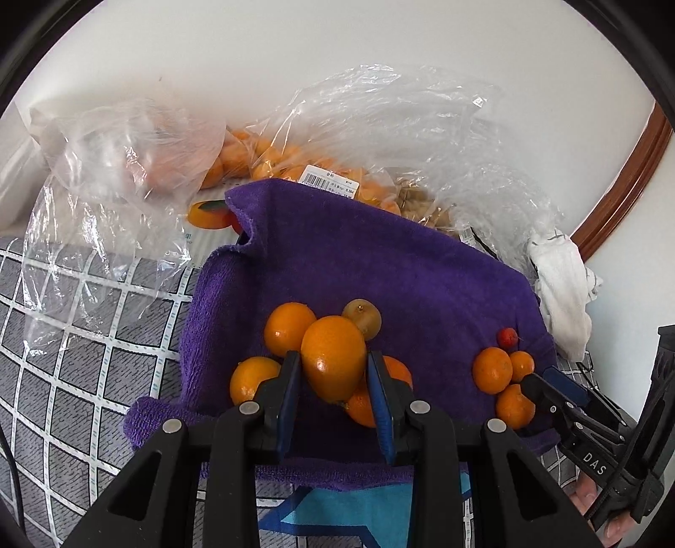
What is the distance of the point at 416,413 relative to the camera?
0.073 meters

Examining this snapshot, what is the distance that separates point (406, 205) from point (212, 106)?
0.888ft

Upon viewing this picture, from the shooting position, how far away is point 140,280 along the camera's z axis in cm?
14.1

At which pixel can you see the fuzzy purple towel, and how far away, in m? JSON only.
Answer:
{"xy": [380, 270], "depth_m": 0.226}

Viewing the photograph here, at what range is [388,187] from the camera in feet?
0.879

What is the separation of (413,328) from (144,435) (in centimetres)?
19.3

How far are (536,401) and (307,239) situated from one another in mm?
225

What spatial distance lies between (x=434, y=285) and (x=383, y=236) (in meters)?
0.069

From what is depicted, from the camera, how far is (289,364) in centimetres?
10.2

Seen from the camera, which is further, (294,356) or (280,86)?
(280,86)

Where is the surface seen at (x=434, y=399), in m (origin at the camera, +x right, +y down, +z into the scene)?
(0.075, 0.079, 0.169)

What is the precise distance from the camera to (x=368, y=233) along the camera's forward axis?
8.92 inches

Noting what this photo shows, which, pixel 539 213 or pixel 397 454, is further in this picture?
pixel 539 213

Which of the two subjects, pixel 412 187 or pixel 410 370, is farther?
pixel 412 187

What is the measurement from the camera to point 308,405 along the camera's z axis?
5.52 inches

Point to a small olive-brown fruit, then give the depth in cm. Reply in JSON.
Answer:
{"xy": [362, 313], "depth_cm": 16.4}

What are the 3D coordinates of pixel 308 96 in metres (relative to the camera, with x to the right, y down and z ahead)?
(-0.026, -0.203, 0.212)

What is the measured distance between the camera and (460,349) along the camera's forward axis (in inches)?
8.06

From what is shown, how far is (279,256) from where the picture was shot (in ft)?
0.633

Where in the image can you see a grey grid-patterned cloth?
[85, 337]
